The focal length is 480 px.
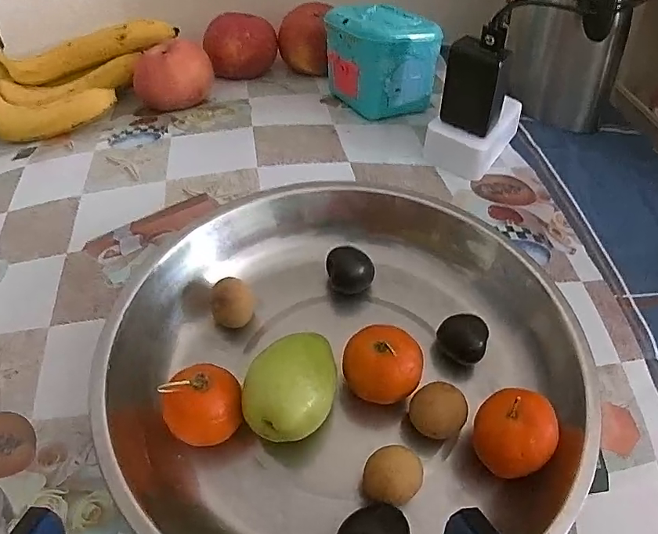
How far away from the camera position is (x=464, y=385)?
0.23 m

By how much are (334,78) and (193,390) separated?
324 millimetres

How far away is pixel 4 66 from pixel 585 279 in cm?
56.9

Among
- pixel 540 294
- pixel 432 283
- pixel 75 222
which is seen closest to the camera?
pixel 540 294

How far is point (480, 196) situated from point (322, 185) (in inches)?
5.03

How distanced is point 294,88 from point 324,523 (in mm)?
390

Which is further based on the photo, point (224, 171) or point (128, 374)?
point (224, 171)

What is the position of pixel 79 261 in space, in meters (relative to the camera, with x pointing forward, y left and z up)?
(0.284, 0.160, 0.010)

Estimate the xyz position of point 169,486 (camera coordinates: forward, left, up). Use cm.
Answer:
(17.9, 6.7, -9.2)

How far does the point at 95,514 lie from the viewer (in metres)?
0.18

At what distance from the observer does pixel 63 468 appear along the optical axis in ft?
0.62

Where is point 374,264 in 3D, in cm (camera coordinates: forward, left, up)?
(28.4, -2.7, 0.2)

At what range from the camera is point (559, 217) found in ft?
1.09

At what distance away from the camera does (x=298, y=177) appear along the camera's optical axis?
340 mm

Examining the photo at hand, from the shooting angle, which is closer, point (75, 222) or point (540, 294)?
point (540, 294)

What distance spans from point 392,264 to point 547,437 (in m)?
0.14

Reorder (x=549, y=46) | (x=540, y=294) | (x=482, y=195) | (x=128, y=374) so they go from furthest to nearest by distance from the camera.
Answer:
(x=549, y=46) → (x=482, y=195) → (x=540, y=294) → (x=128, y=374)

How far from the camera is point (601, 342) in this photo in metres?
0.26

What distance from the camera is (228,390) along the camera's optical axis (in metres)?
0.20

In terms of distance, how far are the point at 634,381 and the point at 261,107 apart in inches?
14.09

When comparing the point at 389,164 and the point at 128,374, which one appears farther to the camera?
the point at 389,164

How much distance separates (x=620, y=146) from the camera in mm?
435

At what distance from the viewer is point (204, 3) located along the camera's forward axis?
476mm
